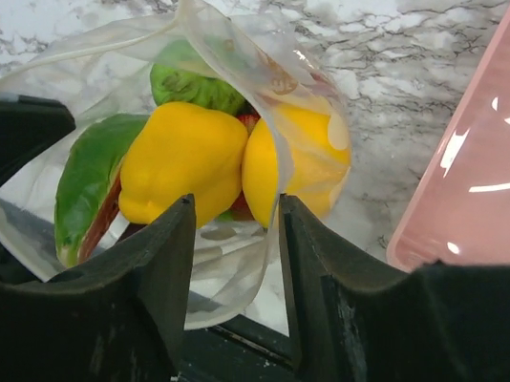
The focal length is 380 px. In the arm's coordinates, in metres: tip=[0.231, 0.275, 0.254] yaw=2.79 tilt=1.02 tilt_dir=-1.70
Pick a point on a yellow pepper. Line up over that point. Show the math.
Yellow pepper: pixel (188, 150)
Spot straight below the gripper: (332, 200)
Error right in the image ≈ -0.047 m
Error up in the image ≈ 0.030 m
Image right, in the arm's axes = (cos(yaw), sin(yaw)) = (cos(2.79), sin(2.79)) = (-0.939, 0.344)
Image up, in the arm's axes = (-sin(yaw), cos(yaw)) = (-0.344, -0.939)
Move = error right × image right + error up × image up = -0.047 × (-0.939, 0.344) + 0.030 × (-0.344, -0.939) = (0.034, -0.044) m
Goal = tip + move = (0.231, 0.275) + (0.034, -0.044) = (0.265, 0.231) m
Distance to move = √(0.034² + (-0.044)²) = 0.056 m
Lined up before the move (within 0.02 m)? 0.056 ≥ 0.02, so no
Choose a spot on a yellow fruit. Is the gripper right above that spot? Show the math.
Yellow fruit: pixel (322, 166)
Spot straight below the gripper: (332, 200)
Error right in the image ≈ 0.017 m (as if seen from straight overhead; perspective puts the point's pixel left of the landing spot)
Error up in the image ≈ 0.021 m
Image right, in the arm's axes = (cos(yaw), sin(yaw)) = (cos(2.79), sin(2.79)) = (-0.939, 0.344)
Image up, in the arm's axes = (-sin(yaw), cos(yaw)) = (-0.344, -0.939)
Move = error right × image right + error up × image up = 0.017 × (-0.939, 0.344) + 0.021 × (-0.344, -0.939) = (-0.023, -0.014) m
Goal = tip + move = (0.231, 0.275) + (-0.023, -0.014) = (0.208, 0.261) m
Distance to move = √((-0.023)² + (-0.014)²) = 0.027 m
Lined up (within 0.02 m)? 0.027 ≥ 0.02, so no
